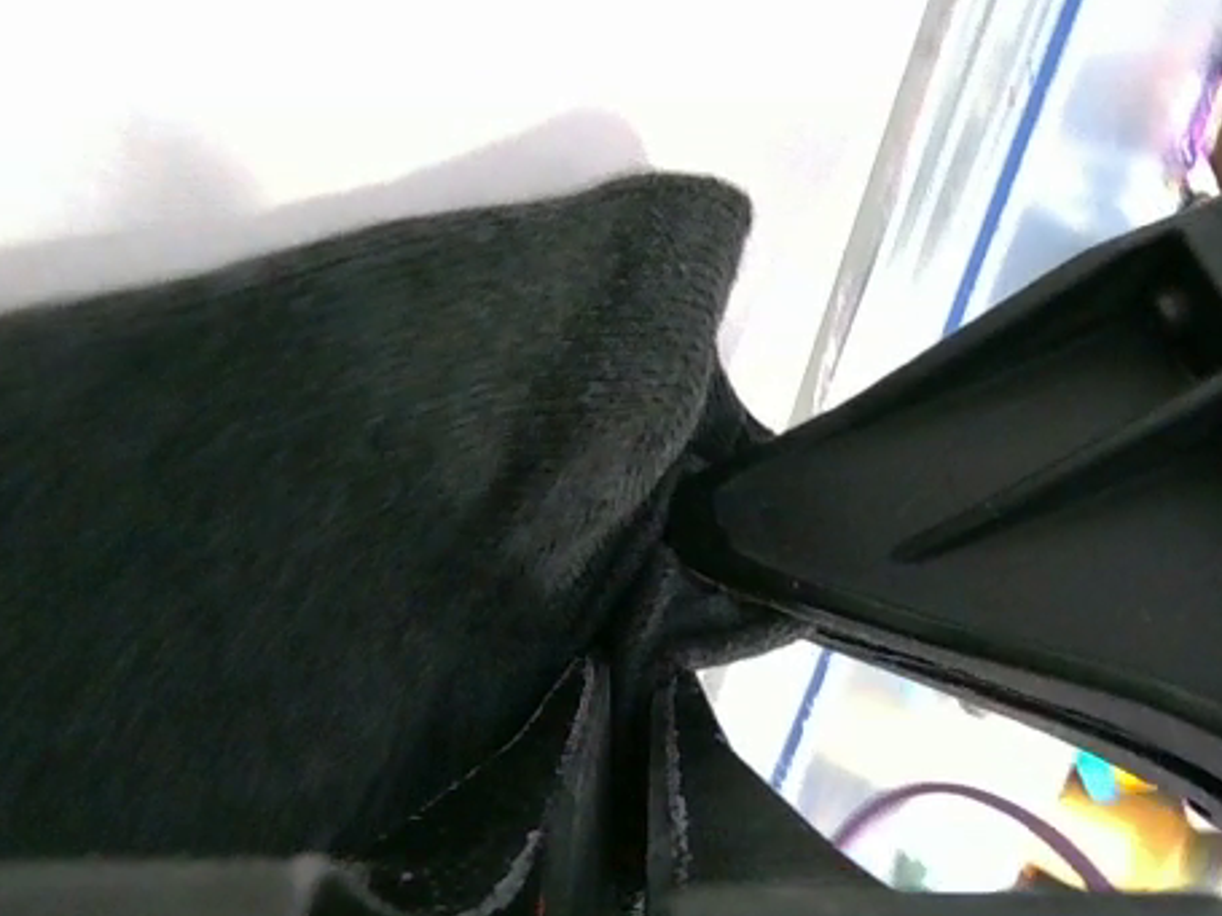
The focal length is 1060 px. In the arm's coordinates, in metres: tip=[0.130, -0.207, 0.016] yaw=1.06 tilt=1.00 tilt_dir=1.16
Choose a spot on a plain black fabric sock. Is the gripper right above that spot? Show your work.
Plain black fabric sock: pixel (210, 562)
Going straight down, the gripper lands at: (633, 676)
Offset right in the image ≈ -0.045 m
Offset up in the image ≈ 0.056 m
Image right, in the arm's axes = (cos(yaw), sin(yaw)) = (cos(1.06), sin(1.06)) = (0.489, 0.872)
Image up, in the arm's axes = (-sin(yaw), cos(yaw)) = (-0.872, 0.489)
Move = offset right × image right + offset up × image up = -0.045 × (0.489, 0.872) + 0.056 × (-0.872, 0.489) = (-0.071, -0.012) m
New position = tip + move = (0.130, -0.207) + (-0.071, -0.012) = (0.059, -0.219) m
Length of the move = √((-0.071)² + (-0.012)²) = 0.072 m
Lined up (within 0.02 m)? 0.072 ≥ 0.02, so no
